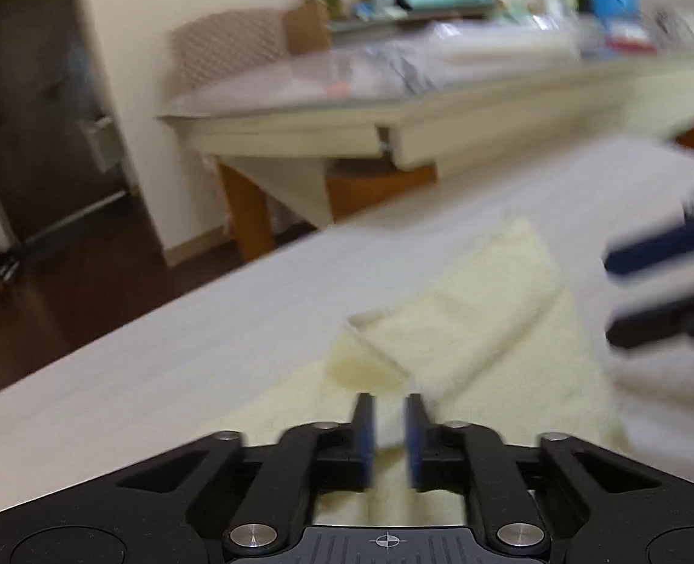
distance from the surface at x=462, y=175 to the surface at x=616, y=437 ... 0.312 m.
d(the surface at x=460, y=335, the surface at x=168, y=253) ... 1.818 m.
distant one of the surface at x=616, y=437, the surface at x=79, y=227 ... The surface at x=79, y=227.
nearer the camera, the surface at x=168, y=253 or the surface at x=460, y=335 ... The surface at x=460, y=335.
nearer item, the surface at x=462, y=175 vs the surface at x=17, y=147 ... The surface at x=462, y=175.
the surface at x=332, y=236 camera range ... 0.364 m.
